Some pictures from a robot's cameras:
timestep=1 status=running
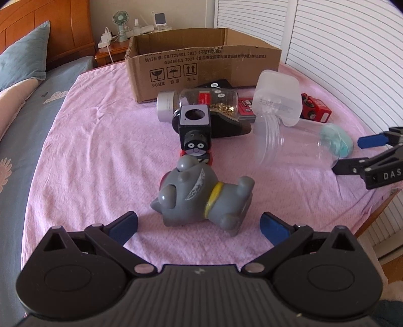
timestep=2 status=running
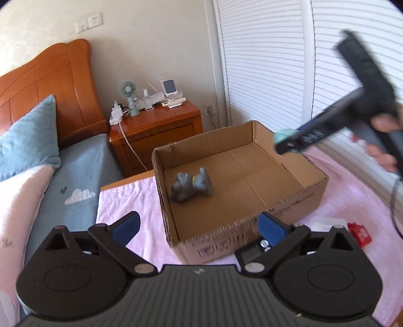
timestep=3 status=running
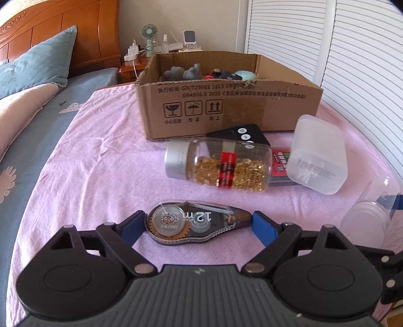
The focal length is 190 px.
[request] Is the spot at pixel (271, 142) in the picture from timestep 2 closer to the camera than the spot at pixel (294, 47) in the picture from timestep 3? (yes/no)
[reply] yes
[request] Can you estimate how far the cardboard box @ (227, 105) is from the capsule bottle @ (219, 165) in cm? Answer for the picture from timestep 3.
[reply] 9.4 cm
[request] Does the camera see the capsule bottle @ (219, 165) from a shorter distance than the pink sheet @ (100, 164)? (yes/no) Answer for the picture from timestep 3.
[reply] yes
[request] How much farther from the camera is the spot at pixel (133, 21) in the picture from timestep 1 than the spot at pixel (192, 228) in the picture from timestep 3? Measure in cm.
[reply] 74.2 cm
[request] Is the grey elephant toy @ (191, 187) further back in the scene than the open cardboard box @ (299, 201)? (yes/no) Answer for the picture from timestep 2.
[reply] yes
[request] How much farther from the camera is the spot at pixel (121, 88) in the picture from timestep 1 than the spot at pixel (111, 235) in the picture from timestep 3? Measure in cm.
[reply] 22.1 cm
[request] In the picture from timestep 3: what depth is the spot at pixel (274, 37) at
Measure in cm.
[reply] 76.8 cm
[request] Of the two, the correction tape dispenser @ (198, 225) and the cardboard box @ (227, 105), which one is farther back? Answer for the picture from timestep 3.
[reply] the cardboard box
